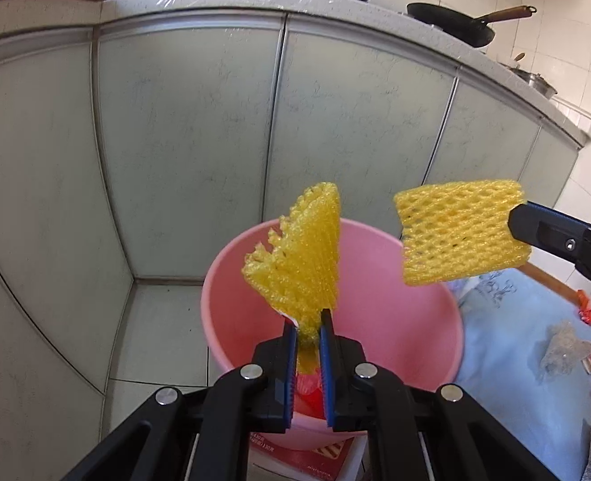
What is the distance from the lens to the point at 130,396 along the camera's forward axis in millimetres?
498

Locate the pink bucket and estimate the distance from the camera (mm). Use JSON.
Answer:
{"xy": [401, 304], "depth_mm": 288}

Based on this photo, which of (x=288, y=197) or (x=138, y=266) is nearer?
(x=288, y=197)

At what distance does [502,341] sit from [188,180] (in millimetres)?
620

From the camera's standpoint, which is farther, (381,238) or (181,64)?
(181,64)

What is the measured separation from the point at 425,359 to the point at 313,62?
1.689 feet

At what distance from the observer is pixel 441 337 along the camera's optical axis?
0.711 feet

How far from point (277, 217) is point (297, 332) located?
0.57 metres

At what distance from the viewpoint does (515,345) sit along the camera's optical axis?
0.20 metres

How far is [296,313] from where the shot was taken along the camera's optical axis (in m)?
0.10

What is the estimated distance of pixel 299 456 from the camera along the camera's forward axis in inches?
11.46

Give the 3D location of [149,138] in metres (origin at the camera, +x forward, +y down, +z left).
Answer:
(0.493, -0.213, 0.305)

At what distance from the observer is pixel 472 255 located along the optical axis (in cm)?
12.6

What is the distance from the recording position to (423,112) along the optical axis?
533 mm

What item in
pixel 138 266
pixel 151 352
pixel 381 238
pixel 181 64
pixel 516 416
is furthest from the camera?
pixel 138 266

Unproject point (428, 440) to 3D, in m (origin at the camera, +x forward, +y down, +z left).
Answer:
(0.058, 0.058, -0.038)

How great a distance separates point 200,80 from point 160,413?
539 millimetres

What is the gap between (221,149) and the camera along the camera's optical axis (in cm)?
54.1

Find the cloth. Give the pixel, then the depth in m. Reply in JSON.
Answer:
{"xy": [513, 326], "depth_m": 0.220}
